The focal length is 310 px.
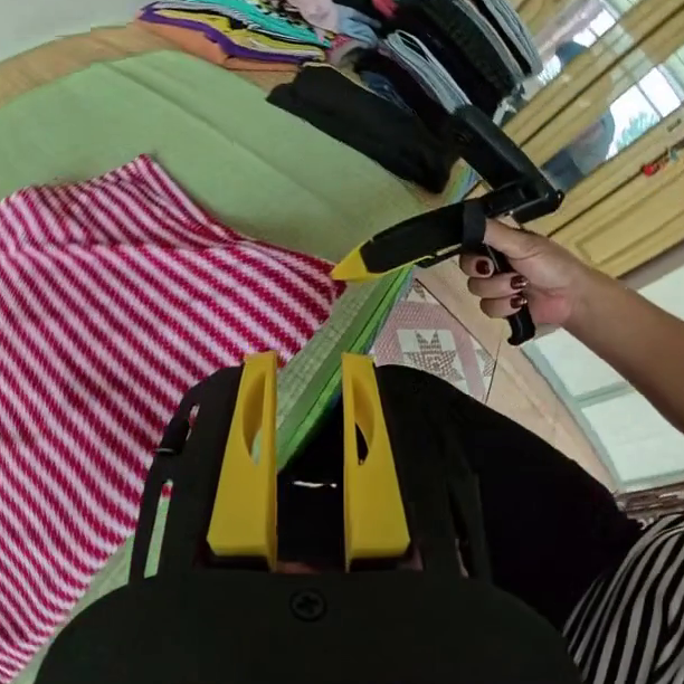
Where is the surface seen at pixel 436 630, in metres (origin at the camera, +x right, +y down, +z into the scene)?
(0.018, 0.050, 0.040)

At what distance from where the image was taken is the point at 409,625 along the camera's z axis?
4.1cm

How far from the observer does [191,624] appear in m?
0.037

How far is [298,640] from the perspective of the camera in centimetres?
3.7

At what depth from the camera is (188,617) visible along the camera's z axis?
38mm

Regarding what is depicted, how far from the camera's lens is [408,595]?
4.6 cm

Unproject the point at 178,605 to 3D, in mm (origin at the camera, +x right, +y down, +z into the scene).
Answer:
(-29, 47, 39)

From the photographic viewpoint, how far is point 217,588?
0.143 feet

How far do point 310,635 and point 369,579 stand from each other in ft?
0.050

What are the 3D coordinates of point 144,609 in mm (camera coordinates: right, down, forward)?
(-35, 49, 37)

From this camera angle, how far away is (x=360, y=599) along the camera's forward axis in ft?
0.146

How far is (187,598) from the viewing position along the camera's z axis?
4.1 centimetres

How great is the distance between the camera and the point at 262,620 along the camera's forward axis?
0.130ft
